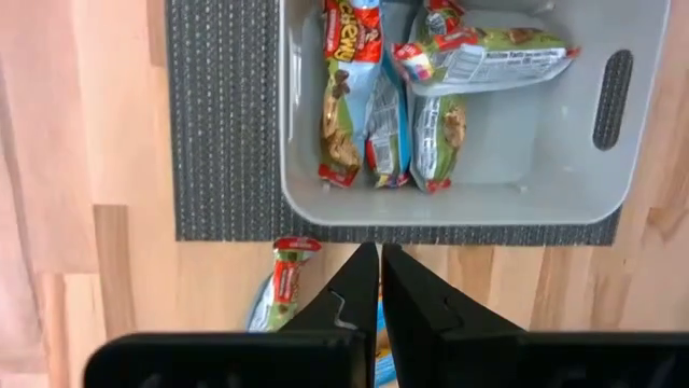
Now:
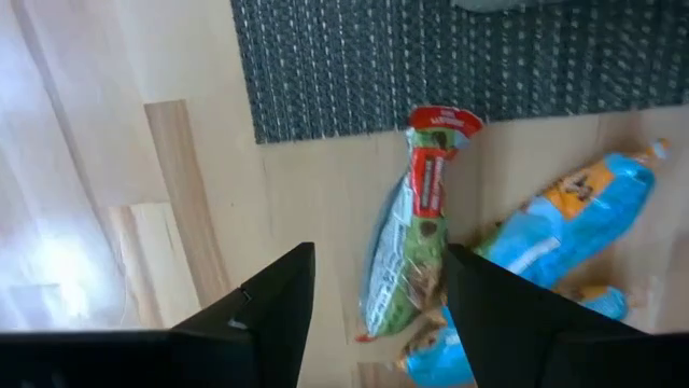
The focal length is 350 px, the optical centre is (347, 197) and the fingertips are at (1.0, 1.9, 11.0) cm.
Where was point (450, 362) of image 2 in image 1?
out of view
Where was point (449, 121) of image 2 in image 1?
[301, 245]
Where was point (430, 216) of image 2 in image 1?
[284, 301]
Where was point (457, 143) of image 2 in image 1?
[304, 258]
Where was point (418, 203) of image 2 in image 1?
[277, 293]
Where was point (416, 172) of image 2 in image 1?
[276, 275]
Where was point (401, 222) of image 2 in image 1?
[267, 303]
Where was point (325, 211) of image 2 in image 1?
[220, 289]
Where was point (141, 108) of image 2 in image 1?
[90, 206]
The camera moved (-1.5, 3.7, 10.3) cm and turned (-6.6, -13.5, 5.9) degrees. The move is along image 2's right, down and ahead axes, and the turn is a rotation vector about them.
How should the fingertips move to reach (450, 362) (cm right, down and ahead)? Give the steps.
Same point in image 1: out of view, so can't triangulate
Depth by eye ≈ 18.1 cm
Right of the camera = (x - centre x) · depth / focal length = (450 - 347) · 18.1 / 350 = 5.3 cm
Down from the camera = (y - centre y) · depth / focal length = (362 - 197) · 18.1 / 350 = 8.5 cm
Offset = (right, down, depth) - fingertips = (5.3, 8.5, 18.1) - (1.0, 1.9, 11.0) = (4.3, 6.6, 7.1) cm
If I closed now, would that point be between the fingertips? no
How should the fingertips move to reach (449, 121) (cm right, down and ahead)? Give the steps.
Same point in image 1: (301, 245)
Lens distortion: small
Without the rotation = (301, 245) rotated by (6.6, 13.5, -5.9) degrees = (387, 204)
Disparity in y = 204 - 121 = 83 px
Pixels from centre = 204 - 197 = 7 px
Depth = (focal length · move down - pixels from centre · move ahead) / disparity = (350 · 3.7 - 7 · 10.3) / 83 = (1295 - 72.1) / 83 = 1222.9 / 83 = 14.7 cm
Right of the camera = (x - centre x) · depth / focal length = (449 - 347) · 14.7 / 350 = 4.3 cm
Down from the camera = (y - centre y) · depth / focal length = (121 - 197) · 14.7 / 350 = -3.2 cm
Offset = (right, down, depth) - fingertips = (4.3, -3.2, 14.7) - (1.0, 1.9, 11.0) = (3.3, -5.1, 3.7) cm
If I closed now, would that point be between the fingertips? no
